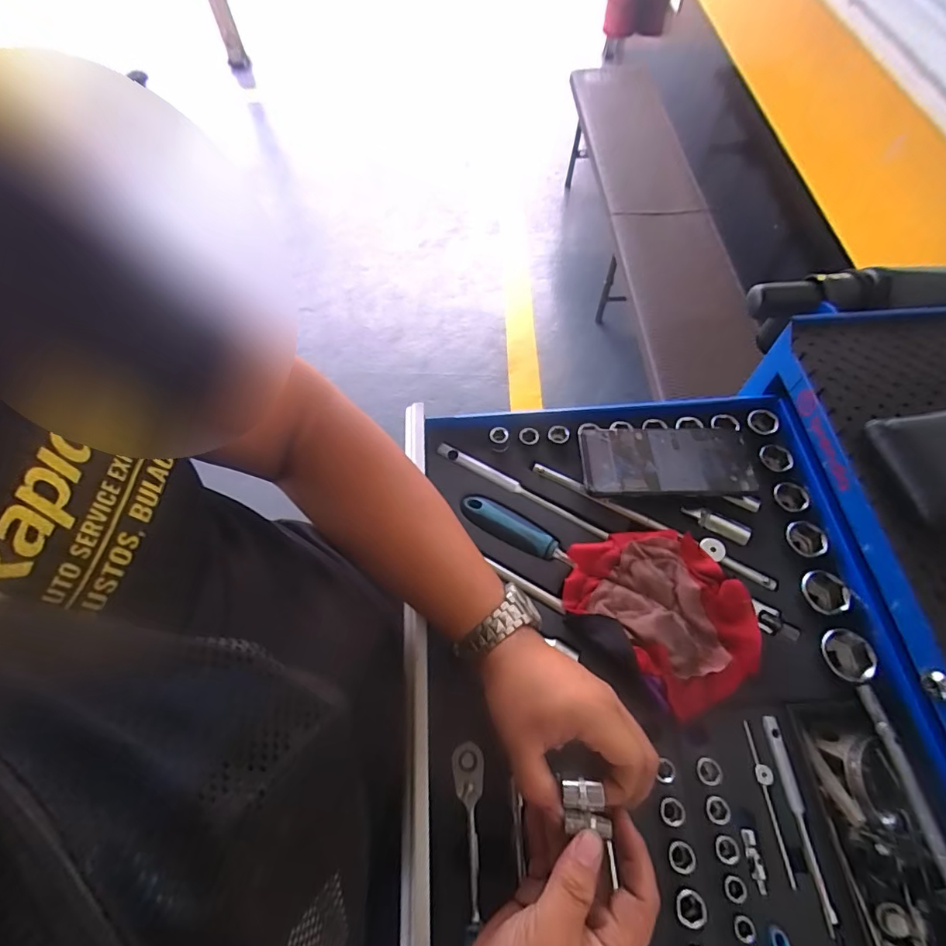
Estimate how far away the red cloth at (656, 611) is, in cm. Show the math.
Edges: (571, 545), (733, 693)
Physical span across the view ≈ 19.1 cm
Apparent span = √((733 − 571)² + (693 − 545)²) = 219 px
Focal length ≈ 490 px
Depth = focal length × physical span ÷ apparent span = 490 × 19.1 ÷ 219 = 42.7 cm
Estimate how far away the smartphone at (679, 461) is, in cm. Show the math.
Edges: (581, 461), (752, 462)
Physical span across the view ≈ 17.2 cm
Apparent span = √((752 − 581)² + (462 − 461)²) = 171 px
Depth = focal length × physical span ÷ apparent span = 490 × 17.2 ÷ 171 = 49.3 cm
